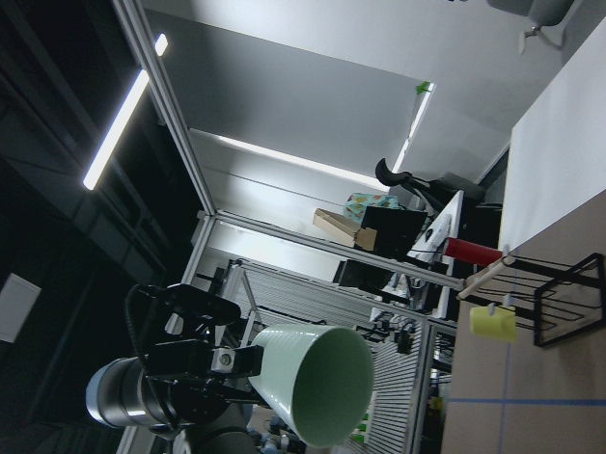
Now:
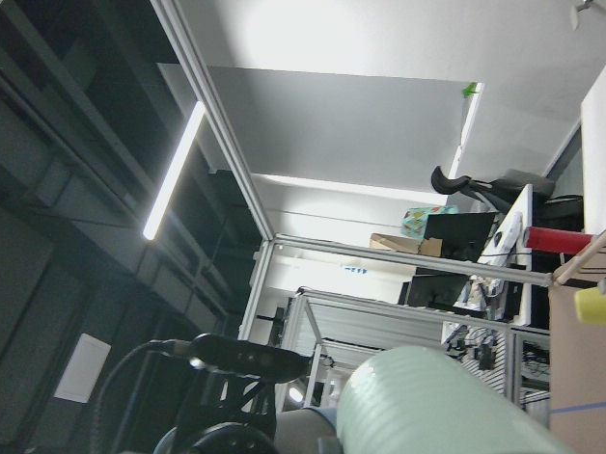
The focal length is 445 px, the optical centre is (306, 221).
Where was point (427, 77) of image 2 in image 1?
[389, 68]
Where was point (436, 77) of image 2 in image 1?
[397, 69]
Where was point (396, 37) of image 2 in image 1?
[364, 23]
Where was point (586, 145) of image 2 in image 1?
[513, 167]
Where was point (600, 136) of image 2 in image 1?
[525, 162]
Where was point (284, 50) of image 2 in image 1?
[252, 15]
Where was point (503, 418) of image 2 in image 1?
on the gripper
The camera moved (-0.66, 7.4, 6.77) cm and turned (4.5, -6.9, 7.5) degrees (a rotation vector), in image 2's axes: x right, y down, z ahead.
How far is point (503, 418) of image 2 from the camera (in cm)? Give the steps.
Match in image 1: it moves with the camera, so can't triangulate
Estimated depth: about 10.4 cm
